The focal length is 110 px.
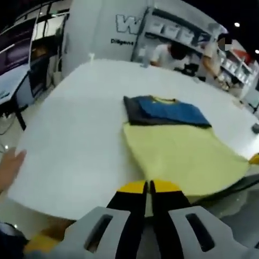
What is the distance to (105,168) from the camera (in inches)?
8.92

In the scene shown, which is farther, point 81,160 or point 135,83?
point 135,83

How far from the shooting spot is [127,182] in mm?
211

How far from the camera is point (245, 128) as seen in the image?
514mm

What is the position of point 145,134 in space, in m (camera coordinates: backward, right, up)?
(-0.300, 0.042, -0.015)

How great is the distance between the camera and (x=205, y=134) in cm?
34.1

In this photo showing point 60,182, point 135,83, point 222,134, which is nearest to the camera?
point 60,182

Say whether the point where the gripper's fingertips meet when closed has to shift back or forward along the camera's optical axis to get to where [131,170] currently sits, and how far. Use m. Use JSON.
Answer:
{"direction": "forward", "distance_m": 0.108}

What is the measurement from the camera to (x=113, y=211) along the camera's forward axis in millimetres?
57

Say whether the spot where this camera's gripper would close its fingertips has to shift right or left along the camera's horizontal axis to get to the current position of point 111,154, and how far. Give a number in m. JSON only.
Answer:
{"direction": "left", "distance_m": 0.058}

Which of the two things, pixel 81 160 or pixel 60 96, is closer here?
pixel 81 160

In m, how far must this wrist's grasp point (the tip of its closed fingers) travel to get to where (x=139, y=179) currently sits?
0.11

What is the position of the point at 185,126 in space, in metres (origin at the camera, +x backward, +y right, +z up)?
(-0.348, 0.184, 0.010)

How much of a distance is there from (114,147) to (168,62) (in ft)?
4.88

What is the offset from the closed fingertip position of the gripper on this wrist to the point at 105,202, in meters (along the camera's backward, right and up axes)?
(-0.053, -0.065, -0.079)

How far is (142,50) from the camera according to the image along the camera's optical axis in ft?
5.66

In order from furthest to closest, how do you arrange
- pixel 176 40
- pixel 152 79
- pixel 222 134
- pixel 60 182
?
pixel 176 40 → pixel 152 79 → pixel 222 134 → pixel 60 182

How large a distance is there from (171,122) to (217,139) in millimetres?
197

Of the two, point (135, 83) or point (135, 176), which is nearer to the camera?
point (135, 176)

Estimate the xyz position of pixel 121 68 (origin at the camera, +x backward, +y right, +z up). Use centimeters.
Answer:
(-77.7, -7.6, 45.1)

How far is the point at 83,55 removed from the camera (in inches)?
77.71

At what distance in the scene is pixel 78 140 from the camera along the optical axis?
0.870ft

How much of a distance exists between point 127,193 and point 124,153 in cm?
17.7

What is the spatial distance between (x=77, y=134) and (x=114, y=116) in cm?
12.9

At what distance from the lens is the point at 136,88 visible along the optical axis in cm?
54.0

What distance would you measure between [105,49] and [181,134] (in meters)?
2.71

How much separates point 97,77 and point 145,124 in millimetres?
422
